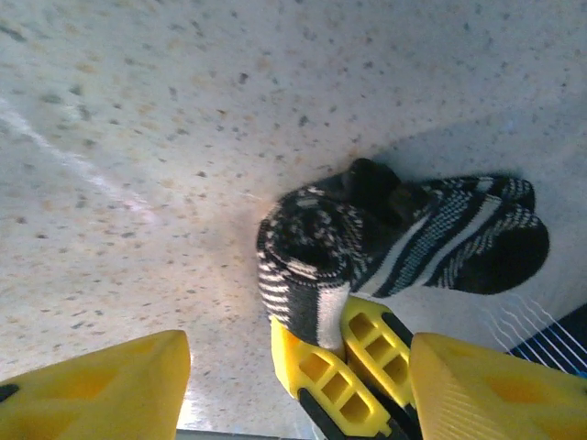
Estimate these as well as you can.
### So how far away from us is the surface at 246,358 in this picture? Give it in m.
Roughly 0.236m

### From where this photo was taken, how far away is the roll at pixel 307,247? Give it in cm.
Roughly 12.9cm

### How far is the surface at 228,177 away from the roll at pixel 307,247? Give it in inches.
Roughly 1.5in

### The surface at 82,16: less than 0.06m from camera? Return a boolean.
False

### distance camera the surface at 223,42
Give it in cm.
Roughly 9.7cm

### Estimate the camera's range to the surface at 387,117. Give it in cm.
Roughly 14.1cm

